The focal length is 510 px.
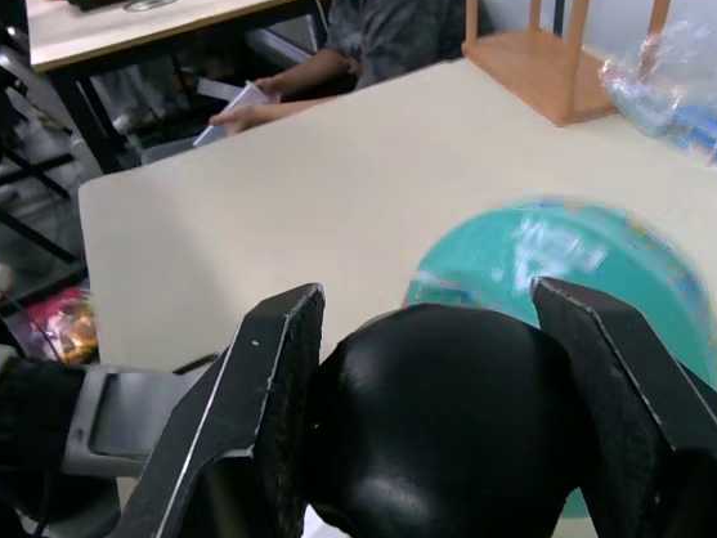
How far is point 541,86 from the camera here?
72.0cm

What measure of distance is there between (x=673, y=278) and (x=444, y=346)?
0.680 feet

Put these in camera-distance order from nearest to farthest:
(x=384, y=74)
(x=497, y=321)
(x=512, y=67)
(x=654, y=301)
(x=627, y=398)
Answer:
(x=627, y=398) < (x=497, y=321) < (x=654, y=301) < (x=512, y=67) < (x=384, y=74)

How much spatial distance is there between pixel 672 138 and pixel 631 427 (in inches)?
25.61

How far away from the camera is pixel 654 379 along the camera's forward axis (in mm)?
61

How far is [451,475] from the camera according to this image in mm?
65

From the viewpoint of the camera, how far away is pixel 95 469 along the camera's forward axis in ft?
0.947

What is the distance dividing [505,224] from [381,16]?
3.230ft

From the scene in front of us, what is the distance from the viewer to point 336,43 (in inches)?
58.73

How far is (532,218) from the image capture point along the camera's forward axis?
0.260 meters

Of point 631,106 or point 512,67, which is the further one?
point 512,67

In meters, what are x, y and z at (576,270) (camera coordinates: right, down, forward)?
(0.103, 0.001, 0.232)

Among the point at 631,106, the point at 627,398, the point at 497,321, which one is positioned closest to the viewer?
the point at 627,398

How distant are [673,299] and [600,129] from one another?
0.481 m

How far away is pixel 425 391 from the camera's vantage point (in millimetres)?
72

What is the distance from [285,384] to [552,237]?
20.8 centimetres

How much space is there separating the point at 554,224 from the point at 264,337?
8.42 inches

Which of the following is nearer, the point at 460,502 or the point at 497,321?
the point at 460,502

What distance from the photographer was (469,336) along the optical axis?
0.080 meters

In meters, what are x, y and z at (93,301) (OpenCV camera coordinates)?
(-0.288, 0.036, 0.553)

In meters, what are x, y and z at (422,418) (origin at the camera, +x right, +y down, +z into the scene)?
(0.009, 0.021, 0.069)

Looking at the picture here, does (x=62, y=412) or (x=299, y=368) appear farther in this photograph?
(x=62, y=412)

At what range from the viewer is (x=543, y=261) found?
0.783 ft
